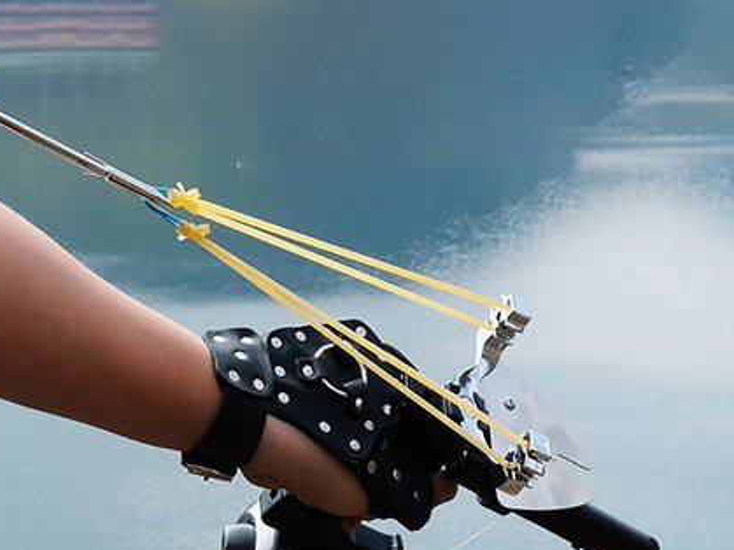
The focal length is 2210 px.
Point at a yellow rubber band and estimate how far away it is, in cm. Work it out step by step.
Position in the image: (363, 342)
Endpoints: (177, 226), (528, 447)
Apparent span = √((528 − 177)² + (447 − 226)²) = 415 px
Actual span ≈ 22.1 cm
Depth = focal length × actual span / apparent span = 2210 × 22.1 / 415 = 117.7 cm
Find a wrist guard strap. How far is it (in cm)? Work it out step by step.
Position in the image: (235, 403)
Endpoints: (219, 477), (247, 328)
Apparent span = √((247 − 219)² + (477 − 328)²) = 152 px
Actual span ≈ 7.8 cm
Depth = focal length × actual span / apparent span = 2210 × 7.8 / 152 = 113.4 cm
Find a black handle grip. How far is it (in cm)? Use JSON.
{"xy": [571, 524], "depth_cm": 124.0}
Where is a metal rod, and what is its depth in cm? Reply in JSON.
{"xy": [77, 156], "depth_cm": 104.3}
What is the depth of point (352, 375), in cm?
118.1
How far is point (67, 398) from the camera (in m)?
1.103
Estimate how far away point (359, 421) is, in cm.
117.3
